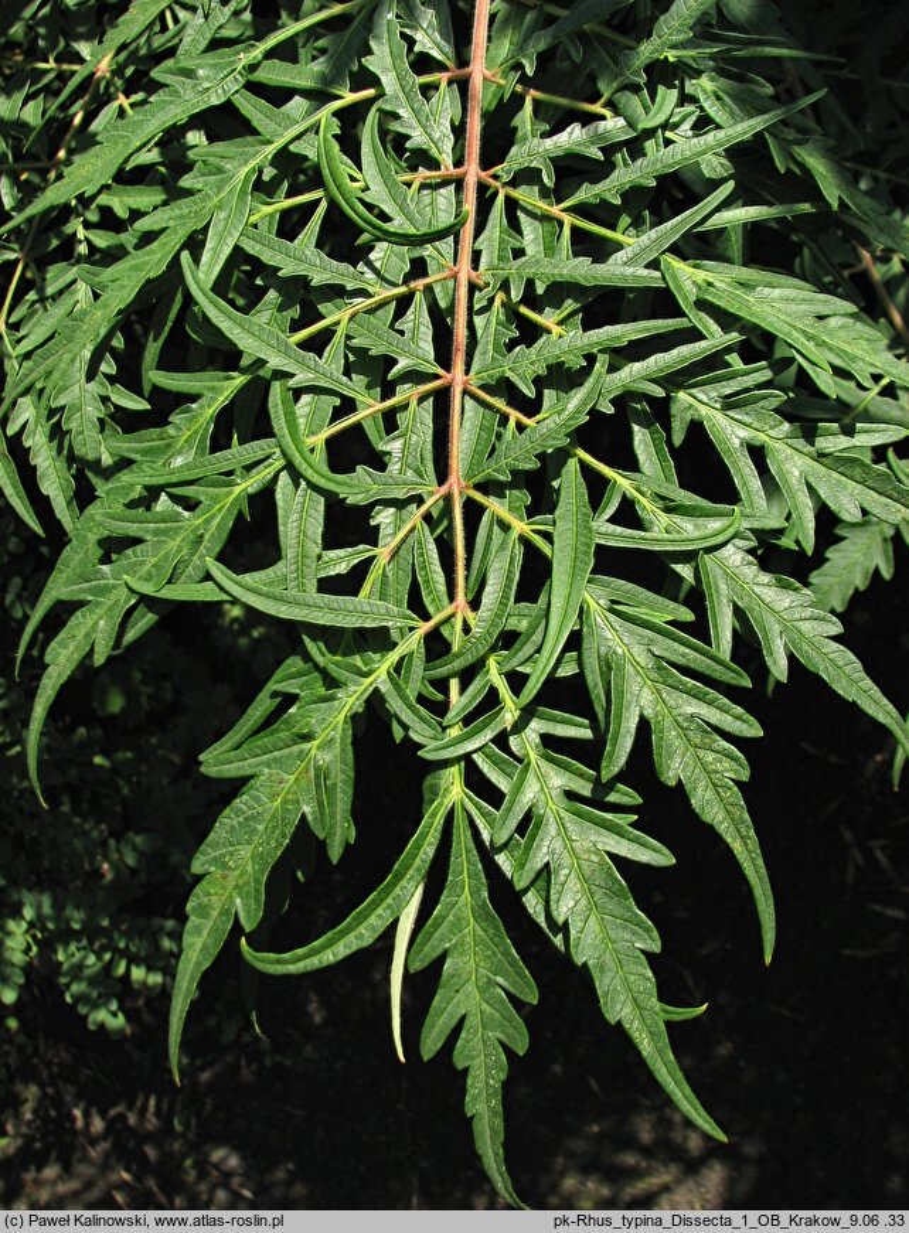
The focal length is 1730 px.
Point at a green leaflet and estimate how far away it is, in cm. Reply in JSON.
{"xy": [598, 918], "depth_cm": 41.0}
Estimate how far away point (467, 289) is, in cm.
46.1
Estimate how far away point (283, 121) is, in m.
0.468
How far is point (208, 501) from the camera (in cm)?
44.2
